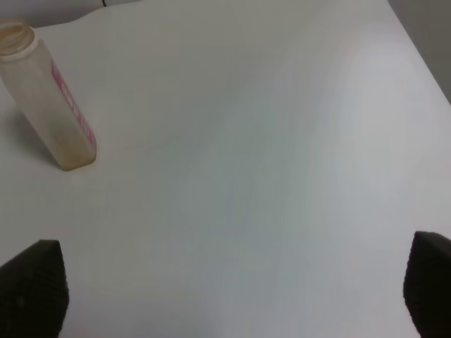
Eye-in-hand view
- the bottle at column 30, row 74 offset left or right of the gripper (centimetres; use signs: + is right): -15
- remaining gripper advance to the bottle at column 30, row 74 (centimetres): 25
